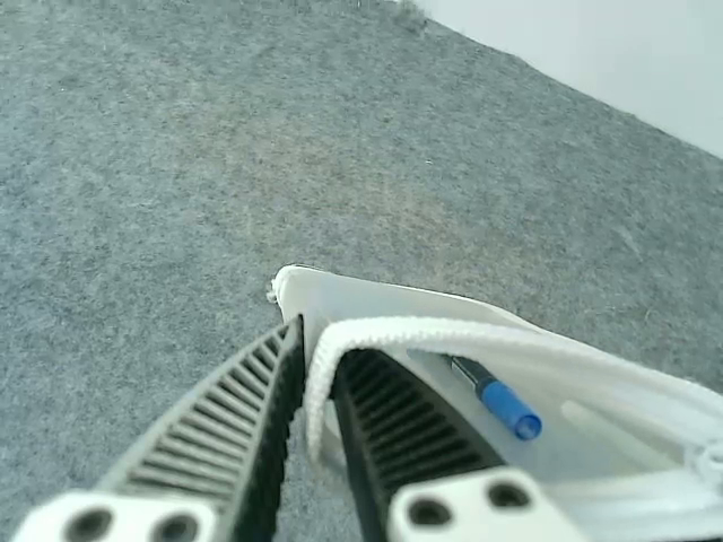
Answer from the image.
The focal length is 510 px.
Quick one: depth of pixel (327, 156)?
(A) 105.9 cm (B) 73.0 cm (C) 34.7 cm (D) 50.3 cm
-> (C)
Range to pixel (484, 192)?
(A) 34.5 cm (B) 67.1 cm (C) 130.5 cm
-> (A)
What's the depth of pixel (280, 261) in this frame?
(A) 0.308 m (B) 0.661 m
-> (A)
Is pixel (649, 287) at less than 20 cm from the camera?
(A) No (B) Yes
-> (A)
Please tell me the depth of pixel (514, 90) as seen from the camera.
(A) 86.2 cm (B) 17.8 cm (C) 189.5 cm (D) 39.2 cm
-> (D)
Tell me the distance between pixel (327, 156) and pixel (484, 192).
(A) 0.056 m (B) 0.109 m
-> (B)
